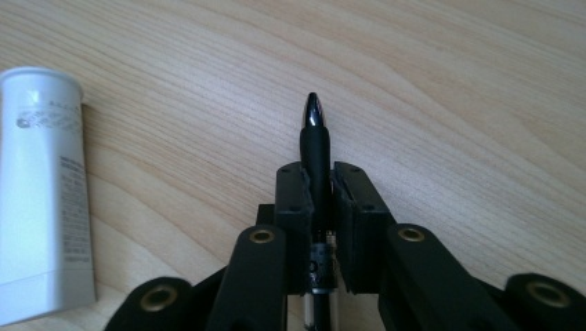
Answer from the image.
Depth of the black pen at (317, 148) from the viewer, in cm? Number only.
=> 9.3
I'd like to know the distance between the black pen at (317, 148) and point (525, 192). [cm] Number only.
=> 8.9
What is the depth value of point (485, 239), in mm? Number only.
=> 112
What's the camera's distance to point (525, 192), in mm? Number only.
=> 117
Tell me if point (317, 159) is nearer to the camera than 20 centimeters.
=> Yep
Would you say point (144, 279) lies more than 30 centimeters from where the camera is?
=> Nope
